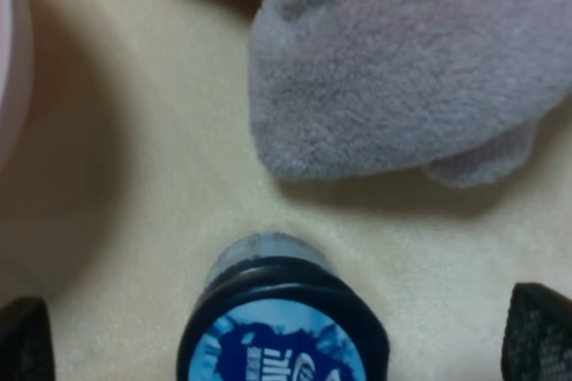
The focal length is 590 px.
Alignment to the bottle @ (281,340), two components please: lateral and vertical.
0.0 cm right; 0.5 cm down
